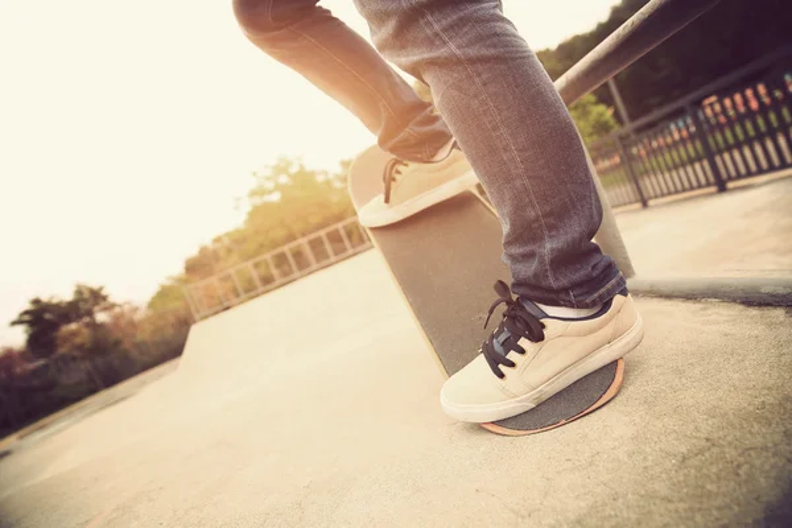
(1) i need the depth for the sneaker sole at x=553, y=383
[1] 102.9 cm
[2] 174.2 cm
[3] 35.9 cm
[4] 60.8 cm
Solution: [4] 60.8 cm
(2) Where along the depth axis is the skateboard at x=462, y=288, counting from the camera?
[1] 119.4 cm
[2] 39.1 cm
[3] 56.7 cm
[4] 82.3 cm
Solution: [4] 82.3 cm
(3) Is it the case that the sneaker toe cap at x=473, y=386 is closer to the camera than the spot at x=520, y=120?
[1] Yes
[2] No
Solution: [2] No
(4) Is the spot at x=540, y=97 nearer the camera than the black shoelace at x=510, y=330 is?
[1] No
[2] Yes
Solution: [2] Yes
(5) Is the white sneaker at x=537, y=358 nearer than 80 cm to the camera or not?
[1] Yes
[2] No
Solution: [1] Yes
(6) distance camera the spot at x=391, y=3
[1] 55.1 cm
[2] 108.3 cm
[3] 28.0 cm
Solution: [1] 55.1 cm
